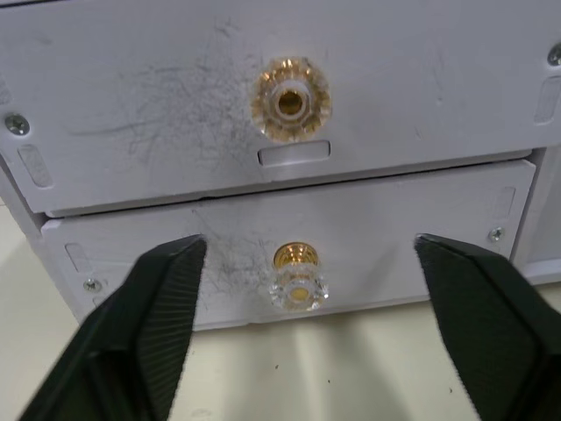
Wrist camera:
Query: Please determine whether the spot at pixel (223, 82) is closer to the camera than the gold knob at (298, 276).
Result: Yep.
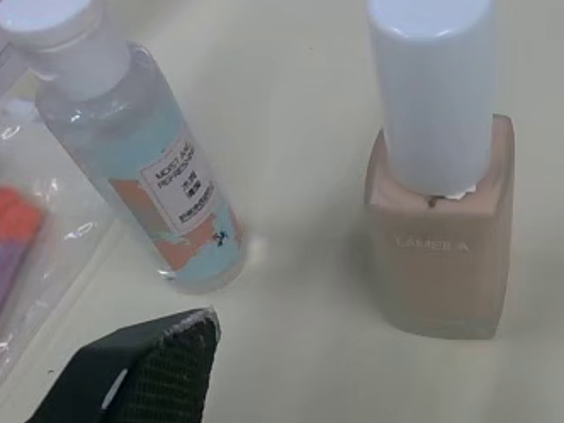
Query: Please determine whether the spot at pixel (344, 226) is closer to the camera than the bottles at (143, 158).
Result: Nope.
